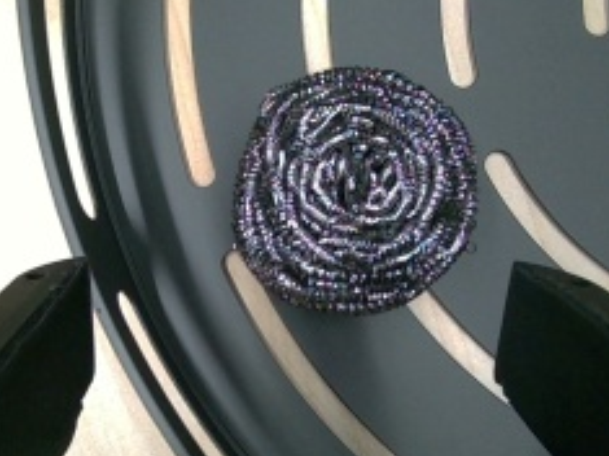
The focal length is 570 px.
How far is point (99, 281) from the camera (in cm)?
15.5
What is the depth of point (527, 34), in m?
0.164
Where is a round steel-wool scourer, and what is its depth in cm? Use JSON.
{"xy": [353, 190], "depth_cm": 12.7}
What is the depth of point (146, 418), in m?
0.171
